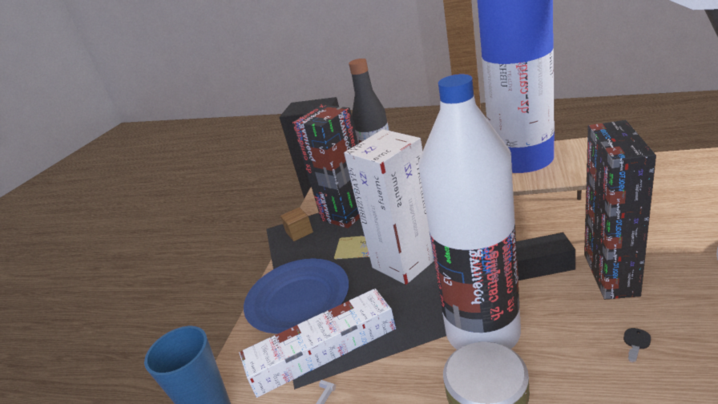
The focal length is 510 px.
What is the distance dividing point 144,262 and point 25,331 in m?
0.557

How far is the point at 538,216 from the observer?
0.776m

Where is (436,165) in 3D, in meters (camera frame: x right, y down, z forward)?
(0.071, -0.033, 0.468)

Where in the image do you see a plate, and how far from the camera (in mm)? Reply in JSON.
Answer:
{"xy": [295, 294], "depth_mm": 730}

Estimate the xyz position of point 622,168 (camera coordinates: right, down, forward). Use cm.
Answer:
(26.7, -3.4, 51.7)

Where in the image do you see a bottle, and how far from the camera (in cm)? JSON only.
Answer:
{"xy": [471, 220], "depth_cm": 47.8}

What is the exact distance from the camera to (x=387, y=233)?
2.210 ft

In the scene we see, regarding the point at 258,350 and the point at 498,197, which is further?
the point at 258,350

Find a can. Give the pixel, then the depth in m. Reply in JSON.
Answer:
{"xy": [486, 375], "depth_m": 0.514}

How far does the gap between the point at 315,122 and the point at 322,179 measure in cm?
9.8

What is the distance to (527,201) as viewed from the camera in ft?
2.668

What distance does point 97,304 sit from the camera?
89.78 inches

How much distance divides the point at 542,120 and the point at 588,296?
0.753 feet

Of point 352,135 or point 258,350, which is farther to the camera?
point 352,135

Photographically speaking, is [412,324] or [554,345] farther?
[412,324]

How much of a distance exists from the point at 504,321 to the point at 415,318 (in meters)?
0.130

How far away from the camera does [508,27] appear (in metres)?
0.603

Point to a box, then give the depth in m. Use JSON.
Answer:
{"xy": [328, 161], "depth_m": 0.789}

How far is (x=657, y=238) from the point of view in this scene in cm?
68.1

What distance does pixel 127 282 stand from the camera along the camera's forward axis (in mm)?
2378

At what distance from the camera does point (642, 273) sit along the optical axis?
0.584 meters
